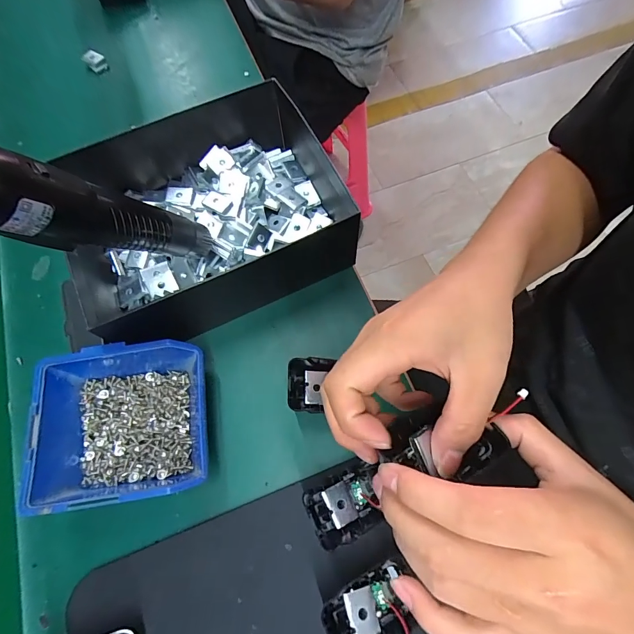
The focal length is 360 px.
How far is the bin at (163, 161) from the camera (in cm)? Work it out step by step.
Edges: (70, 267), (334, 169)
Actual size ≈ 27.2 cm
Apparent size = √((334 − 70)² + (267 − 169)²) = 282 px
Depth = focal length × actual size / apparent size = 360 × 27.2 / 282 = 34.7 cm
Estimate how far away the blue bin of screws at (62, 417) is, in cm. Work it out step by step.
Edges: (28, 428), (206, 428)
Actual size ≈ 14.4 cm
Apparent size = 206 − 28 = 178 px
Depth = focal length × actual size / apparent size = 360 × 14.4 / 178 = 29.1 cm
